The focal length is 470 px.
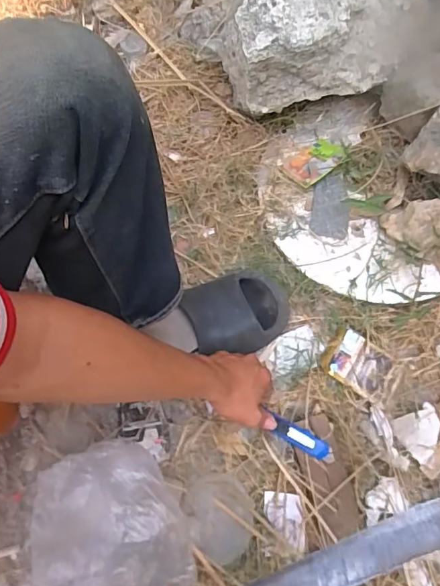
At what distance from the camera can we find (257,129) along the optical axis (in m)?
0.810

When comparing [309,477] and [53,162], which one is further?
[309,477]

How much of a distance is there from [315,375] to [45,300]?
43.7 cm

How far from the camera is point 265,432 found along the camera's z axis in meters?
0.693

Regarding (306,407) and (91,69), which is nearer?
(91,69)

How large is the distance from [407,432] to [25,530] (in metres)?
0.520

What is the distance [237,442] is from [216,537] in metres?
0.109

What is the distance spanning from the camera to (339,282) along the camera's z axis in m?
0.735

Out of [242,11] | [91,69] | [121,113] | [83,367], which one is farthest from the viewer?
[242,11]

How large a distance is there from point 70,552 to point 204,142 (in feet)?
2.013

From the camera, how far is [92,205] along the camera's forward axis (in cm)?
36.9

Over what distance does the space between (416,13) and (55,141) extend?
73.9 cm

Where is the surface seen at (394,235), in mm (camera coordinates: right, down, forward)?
(272, -96, 727)

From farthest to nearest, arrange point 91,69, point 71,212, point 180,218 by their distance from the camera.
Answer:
1. point 180,218
2. point 71,212
3. point 91,69

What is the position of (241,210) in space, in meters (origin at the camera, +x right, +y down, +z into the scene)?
(0.035, -0.143, 0.773)

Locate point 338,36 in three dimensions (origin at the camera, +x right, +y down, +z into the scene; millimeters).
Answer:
(178, -385, 637)

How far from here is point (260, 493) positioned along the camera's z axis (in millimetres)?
682

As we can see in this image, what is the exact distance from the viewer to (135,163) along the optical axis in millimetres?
377

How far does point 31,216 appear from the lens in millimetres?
344

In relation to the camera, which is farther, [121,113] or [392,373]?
[392,373]

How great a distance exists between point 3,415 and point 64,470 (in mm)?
131

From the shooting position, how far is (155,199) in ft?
1.548

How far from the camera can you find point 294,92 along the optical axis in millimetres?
707
